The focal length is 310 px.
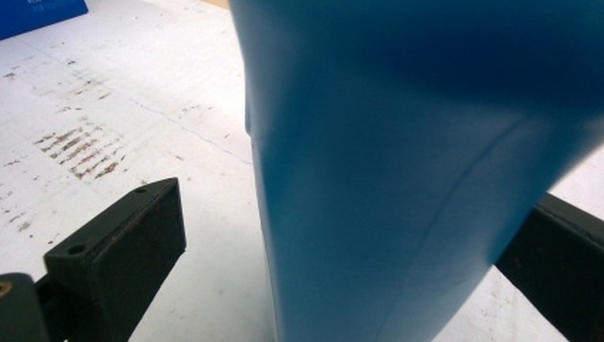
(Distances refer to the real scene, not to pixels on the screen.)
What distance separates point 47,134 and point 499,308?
0.326 metres

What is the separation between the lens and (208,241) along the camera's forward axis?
0.597 feet

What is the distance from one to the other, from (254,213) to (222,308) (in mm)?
60

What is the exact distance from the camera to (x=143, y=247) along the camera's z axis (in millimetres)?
71

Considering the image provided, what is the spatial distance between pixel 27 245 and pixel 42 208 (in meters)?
0.026

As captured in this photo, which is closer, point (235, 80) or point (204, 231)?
point (204, 231)

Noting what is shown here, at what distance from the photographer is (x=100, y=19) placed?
15.16 inches

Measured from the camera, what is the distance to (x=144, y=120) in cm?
25.5

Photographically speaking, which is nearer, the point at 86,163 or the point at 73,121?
the point at 86,163

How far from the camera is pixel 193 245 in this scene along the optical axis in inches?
7.07

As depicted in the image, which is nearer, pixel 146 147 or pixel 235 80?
pixel 146 147

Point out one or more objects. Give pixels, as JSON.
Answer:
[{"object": "bottle", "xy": [398, 143]}]

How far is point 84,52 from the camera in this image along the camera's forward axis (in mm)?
328

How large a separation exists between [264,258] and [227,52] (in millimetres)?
254

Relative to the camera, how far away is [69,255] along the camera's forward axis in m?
0.055

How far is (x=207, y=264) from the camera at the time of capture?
0.565 feet

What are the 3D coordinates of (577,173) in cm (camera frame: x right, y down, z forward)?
(21.6, 0.2, 24.0)

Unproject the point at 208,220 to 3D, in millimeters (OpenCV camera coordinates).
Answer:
(-57, 31, 192)
